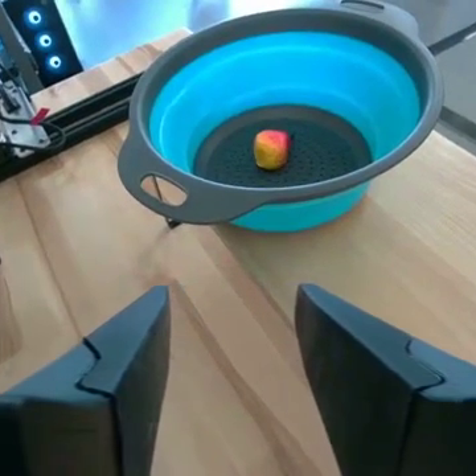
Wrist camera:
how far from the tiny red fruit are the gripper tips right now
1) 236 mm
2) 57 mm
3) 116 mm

1) 236 mm

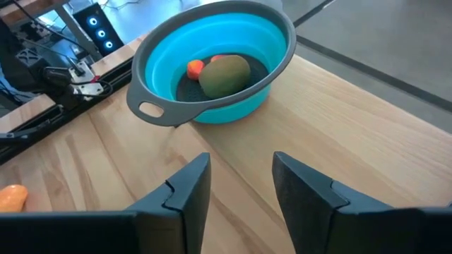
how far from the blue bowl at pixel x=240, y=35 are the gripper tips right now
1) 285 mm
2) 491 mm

1) 285 mm

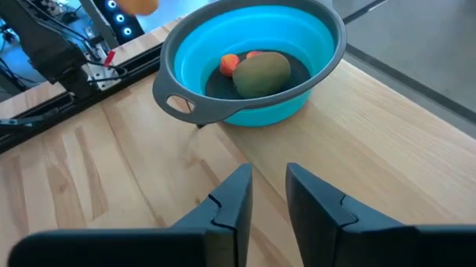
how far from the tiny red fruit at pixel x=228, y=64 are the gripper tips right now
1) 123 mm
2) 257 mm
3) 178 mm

2) 257 mm

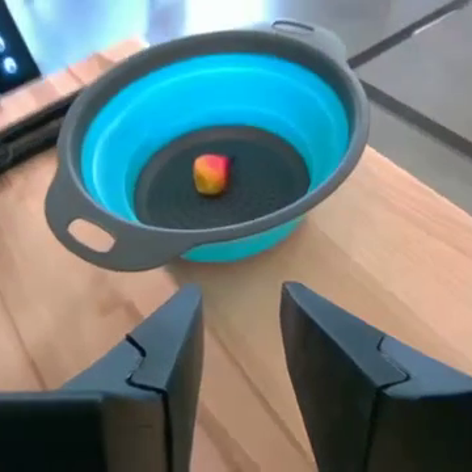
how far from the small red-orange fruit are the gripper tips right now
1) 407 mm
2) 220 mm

2) 220 mm

